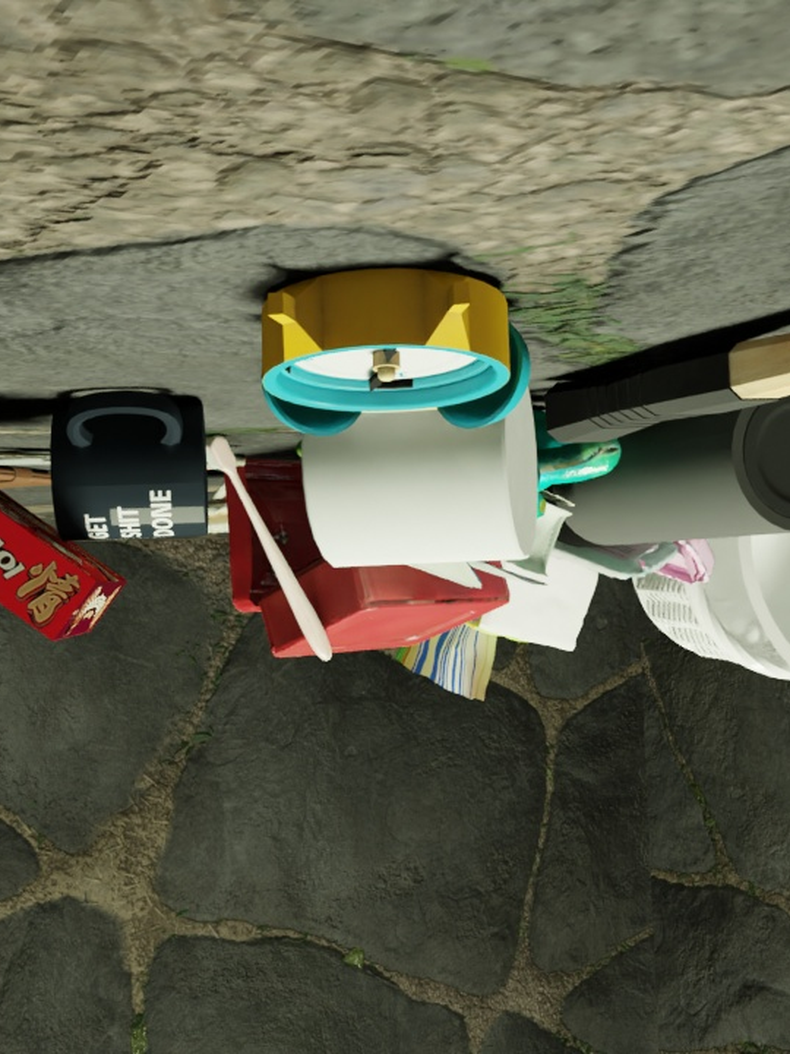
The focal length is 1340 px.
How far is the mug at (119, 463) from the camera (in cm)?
70.1
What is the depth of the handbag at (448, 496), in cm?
84.3
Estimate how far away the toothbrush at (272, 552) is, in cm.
91.2
